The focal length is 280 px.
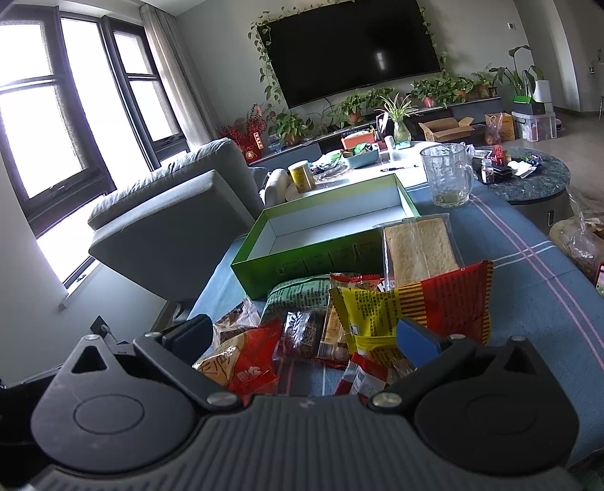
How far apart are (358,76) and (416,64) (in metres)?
0.620

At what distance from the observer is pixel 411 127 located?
7.515ft

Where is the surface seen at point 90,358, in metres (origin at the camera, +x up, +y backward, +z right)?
(-0.034, -0.065, -0.069)

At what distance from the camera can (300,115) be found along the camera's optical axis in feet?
8.179

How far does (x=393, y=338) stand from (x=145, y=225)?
2.380ft

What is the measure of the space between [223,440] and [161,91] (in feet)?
9.103

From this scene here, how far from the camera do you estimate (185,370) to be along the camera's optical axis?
6.8 cm

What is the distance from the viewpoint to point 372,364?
0.217m

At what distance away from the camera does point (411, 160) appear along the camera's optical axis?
1044 mm

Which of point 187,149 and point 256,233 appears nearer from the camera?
point 256,233

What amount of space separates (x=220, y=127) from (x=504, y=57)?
128.42 inches

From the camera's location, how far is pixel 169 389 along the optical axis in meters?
0.056

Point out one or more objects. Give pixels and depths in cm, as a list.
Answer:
- yellow-and-red packet [411, 306]: 20.6 cm

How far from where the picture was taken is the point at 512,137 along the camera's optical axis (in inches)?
78.85

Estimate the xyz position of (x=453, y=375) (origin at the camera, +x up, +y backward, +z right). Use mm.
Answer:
(-36, -67, 42)

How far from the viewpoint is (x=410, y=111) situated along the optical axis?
7.344ft

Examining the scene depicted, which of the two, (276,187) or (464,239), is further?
(276,187)
